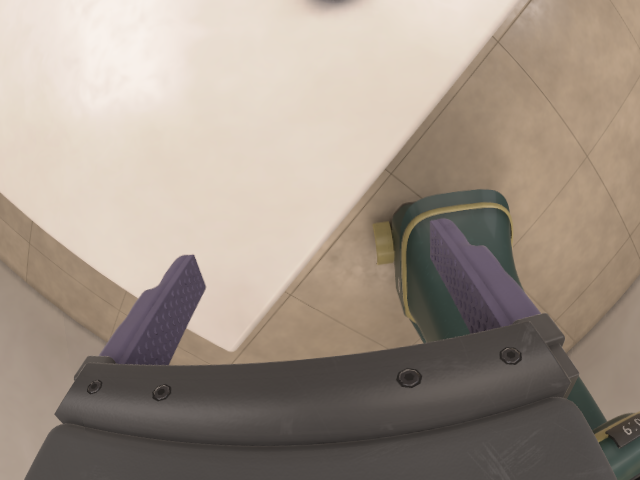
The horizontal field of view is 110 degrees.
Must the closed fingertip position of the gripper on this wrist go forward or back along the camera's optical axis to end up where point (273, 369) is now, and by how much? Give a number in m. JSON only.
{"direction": "back", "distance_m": 0.089}

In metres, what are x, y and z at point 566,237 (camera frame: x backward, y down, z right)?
(-1.163, -0.011, 1.068)

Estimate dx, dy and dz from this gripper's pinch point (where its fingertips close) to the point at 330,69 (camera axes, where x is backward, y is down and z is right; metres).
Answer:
(-0.116, -0.159, 0.013)

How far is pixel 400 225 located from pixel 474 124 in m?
0.443

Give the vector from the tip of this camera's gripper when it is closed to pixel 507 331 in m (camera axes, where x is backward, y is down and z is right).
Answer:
(0.093, 0.012, 0.043)

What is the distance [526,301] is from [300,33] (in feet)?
0.898

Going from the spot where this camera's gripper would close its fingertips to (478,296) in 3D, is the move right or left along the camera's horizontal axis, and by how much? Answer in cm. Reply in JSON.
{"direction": "right", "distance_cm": 5.3}

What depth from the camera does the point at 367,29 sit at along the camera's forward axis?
251 millimetres

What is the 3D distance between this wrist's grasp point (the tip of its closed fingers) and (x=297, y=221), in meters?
0.184

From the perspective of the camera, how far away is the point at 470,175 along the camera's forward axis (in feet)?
3.486

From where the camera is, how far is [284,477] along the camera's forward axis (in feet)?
0.134

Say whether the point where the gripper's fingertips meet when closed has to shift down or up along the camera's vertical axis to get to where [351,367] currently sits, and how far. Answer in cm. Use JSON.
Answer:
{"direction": "down", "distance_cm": 1.7}

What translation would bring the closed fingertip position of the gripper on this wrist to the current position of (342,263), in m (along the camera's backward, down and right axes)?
(-1.068, 0.079, 0.087)

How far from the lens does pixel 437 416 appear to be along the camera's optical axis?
4.7cm

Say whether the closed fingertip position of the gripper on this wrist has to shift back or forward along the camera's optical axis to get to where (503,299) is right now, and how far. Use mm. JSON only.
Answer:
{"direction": "back", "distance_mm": 67}

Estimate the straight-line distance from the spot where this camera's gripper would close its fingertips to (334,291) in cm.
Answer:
114.2

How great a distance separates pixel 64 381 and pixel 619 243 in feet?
9.046

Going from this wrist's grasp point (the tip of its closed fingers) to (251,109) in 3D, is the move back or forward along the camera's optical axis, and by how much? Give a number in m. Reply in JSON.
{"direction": "forward", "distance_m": 0.132}

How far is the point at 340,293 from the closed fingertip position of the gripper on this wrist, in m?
1.149

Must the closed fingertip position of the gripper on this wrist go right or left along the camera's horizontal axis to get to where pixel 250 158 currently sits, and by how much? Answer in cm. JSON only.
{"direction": "left", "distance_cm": 6.2}
